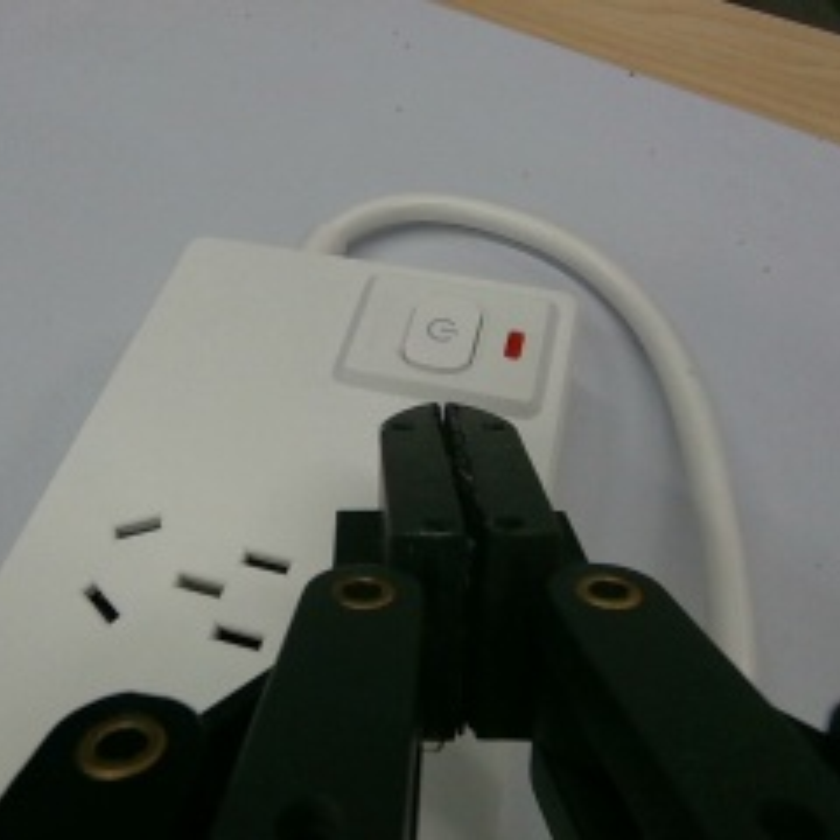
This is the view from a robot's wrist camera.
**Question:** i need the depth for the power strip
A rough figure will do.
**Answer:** 147 millimeters

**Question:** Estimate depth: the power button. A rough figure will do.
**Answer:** 144 millimeters

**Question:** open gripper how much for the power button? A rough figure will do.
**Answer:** 12 millimeters

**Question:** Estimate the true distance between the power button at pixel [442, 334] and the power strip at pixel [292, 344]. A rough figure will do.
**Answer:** 29 millimeters

